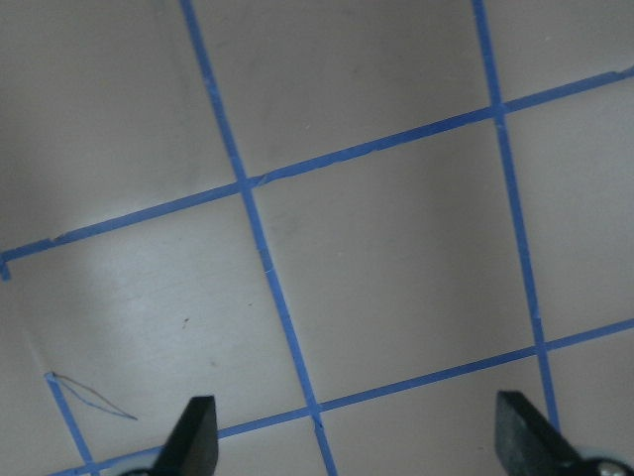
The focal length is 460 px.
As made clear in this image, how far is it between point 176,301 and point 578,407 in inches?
16.90

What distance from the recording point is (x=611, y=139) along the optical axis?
420mm

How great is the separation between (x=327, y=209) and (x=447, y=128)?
132 millimetres

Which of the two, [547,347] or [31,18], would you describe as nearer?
[31,18]

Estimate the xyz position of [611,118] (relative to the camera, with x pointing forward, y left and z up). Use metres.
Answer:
(0.416, -0.263, 0.106)

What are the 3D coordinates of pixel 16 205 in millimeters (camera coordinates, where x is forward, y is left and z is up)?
(425, 286, 27)

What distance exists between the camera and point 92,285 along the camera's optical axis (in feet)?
1.45

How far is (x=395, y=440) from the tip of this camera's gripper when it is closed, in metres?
0.37

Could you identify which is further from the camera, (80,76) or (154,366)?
(154,366)

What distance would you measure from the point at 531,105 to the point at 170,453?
41.2 centimetres

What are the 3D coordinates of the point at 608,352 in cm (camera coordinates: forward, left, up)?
(46.7, -29.3, -12.1)

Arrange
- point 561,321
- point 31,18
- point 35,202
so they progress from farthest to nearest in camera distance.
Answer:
point 561,321, point 35,202, point 31,18

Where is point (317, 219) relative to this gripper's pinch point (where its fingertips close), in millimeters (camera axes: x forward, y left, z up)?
(273, 16, 74)

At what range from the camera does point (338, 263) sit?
442 millimetres

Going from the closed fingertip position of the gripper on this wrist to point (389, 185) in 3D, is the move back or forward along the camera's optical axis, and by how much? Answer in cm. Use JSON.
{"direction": "forward", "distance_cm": 26.7}

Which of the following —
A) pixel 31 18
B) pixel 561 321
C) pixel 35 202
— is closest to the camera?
pixel 31 18

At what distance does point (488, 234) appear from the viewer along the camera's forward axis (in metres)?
0.44

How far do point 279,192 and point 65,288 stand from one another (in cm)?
22.9

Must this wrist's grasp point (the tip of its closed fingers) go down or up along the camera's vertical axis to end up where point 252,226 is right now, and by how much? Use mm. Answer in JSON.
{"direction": "up", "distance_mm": 68}

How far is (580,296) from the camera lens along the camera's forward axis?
0.45 metres

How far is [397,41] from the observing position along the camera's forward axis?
399mm

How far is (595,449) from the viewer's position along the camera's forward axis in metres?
0.49

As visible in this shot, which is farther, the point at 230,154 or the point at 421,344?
the point at 421,344

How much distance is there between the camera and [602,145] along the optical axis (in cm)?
42.1

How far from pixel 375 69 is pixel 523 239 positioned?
21.2cm

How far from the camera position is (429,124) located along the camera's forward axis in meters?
0.41

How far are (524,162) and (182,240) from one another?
0.33m
